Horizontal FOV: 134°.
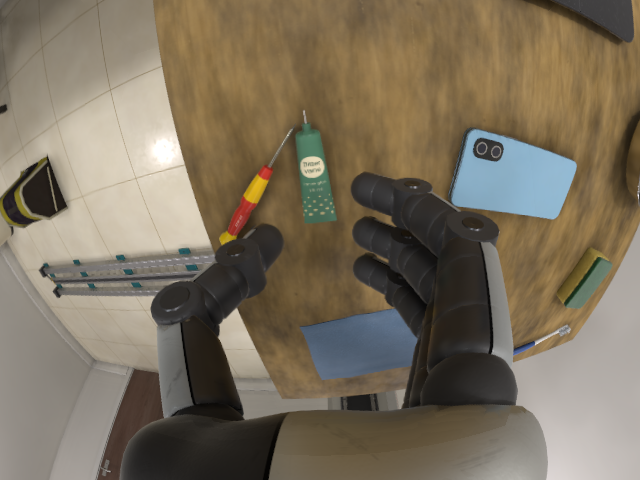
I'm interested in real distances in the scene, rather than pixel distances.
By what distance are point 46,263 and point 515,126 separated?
2.345m

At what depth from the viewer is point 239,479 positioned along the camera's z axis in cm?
2.3

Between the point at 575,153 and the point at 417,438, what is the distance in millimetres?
331

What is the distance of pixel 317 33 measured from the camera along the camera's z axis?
154 millimetres

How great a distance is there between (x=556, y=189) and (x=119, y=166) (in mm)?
1352

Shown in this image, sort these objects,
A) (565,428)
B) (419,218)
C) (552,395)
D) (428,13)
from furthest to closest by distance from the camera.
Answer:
(552,395) → (565,428) → (428,13) → (419,218)

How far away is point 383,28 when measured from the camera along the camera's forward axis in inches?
5.93

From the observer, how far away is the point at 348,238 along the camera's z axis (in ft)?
0.823

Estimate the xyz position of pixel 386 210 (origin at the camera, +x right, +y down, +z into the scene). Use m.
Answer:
(0.027, -0.012, 0.108)

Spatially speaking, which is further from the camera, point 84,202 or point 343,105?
point 84,202

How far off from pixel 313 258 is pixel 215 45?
20.5 cm

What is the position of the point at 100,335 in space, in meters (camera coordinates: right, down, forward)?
(-1.821, 0.792, 1.668)

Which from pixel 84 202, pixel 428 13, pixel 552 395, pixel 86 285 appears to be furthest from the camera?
pixel 86 285

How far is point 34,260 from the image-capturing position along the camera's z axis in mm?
1229

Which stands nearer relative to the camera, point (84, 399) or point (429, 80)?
point (429, 80)

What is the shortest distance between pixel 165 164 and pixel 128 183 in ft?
0.754

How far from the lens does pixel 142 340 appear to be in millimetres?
1644

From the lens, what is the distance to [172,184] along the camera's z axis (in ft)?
3.272

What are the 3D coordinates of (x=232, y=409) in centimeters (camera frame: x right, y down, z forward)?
(-2.3, 4.5, 6.1)

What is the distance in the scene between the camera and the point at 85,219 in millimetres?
1068

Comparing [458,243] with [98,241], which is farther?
[98,241]

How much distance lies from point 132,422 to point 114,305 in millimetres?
1032

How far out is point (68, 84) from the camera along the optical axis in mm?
688
